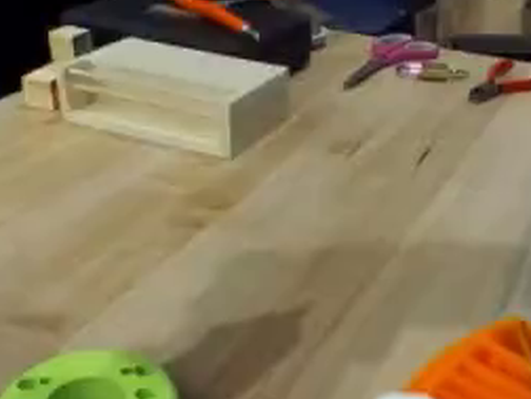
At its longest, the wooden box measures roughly 20.9 cm.
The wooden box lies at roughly 68.2 cm from the camera.
